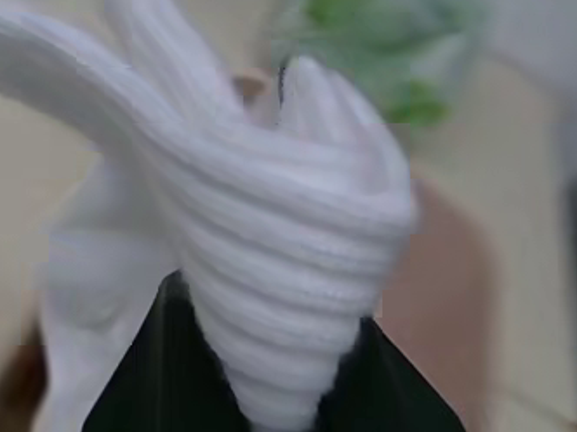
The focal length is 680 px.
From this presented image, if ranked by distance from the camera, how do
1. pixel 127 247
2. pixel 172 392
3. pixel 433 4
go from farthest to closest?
pixel 433 4
pixel 127 247
pixel 172 392

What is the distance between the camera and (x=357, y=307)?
0.067m

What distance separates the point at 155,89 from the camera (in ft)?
0.244

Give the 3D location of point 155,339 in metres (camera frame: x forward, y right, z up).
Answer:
(0.067, -0.013, -0.012)

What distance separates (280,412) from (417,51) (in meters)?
0.479

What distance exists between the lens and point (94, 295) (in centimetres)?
11.9

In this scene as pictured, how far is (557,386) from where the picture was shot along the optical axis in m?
0.454

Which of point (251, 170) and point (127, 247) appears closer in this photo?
point (251, 170)

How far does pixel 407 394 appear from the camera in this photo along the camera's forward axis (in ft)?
0.216

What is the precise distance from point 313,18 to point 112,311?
413 millimetres

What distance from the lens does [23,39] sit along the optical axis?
0.078 m

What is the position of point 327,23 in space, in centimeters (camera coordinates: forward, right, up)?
(49.4, 2.7, 13.9)

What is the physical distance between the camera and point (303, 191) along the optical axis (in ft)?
0.209

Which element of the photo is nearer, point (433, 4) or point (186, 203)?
point (186, 203)

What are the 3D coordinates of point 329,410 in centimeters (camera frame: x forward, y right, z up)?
(6.2, 0.3, -1.7)

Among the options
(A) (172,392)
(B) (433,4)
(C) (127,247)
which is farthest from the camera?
(B) (433,4)

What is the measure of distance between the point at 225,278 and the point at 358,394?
1.6cm

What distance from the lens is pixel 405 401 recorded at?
6.5 cm

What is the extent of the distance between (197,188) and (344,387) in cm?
2.3

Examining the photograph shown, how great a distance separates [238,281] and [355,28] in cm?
45.9

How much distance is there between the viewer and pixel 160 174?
70 mm
